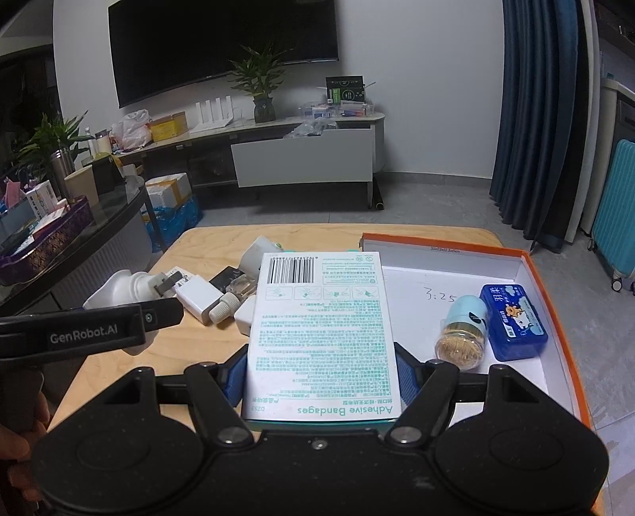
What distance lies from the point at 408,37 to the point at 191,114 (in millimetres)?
1292

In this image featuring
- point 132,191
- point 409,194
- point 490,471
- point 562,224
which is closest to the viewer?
point 490,471

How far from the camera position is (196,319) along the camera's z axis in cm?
34.2

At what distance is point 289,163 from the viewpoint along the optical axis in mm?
1188

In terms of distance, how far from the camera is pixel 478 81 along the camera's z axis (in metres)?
1.15

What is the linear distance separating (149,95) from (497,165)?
2.06 meters

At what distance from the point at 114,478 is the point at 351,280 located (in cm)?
12.4

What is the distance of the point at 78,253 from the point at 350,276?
0.56 metres

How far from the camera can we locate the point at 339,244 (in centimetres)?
45.2

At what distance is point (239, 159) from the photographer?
118.5cm

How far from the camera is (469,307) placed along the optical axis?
0.853 feet

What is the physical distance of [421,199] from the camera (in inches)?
58.27

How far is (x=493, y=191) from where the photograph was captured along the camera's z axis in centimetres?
141.4

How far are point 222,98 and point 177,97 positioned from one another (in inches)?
12.53

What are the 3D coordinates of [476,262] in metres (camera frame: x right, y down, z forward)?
(0.207, -0.020, 0.352)

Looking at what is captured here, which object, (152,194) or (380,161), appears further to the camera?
(380,161)

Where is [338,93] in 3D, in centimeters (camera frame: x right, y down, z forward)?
(9.6, -93.4, 128.8)

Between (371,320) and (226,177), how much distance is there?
1.47 meters

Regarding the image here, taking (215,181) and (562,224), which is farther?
(215,181)

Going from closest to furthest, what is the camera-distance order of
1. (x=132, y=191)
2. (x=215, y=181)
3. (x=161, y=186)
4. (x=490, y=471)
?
(x=490, y=471), (x=132, y=191), (x=161, y=186), (x=215, y=181)

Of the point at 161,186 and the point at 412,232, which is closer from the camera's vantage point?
the point at 412,232

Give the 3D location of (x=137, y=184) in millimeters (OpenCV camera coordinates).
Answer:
(-515, -263, 692)

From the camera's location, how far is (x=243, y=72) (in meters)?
1.11
